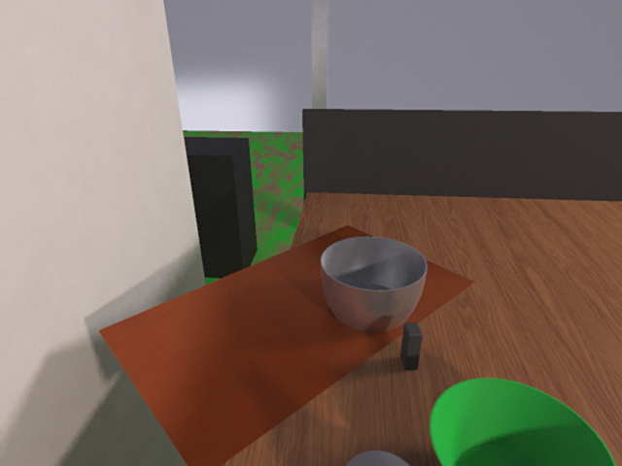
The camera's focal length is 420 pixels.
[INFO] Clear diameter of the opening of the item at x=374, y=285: 6.4 in
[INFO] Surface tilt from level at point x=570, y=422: 65°
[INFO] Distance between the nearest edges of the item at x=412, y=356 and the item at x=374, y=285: 1.6 in
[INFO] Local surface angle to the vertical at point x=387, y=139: 0°
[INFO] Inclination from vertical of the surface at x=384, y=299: 2°
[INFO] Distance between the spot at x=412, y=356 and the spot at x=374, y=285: 8.0 in
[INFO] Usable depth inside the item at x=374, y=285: 3.4 in
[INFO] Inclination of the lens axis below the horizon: 27°
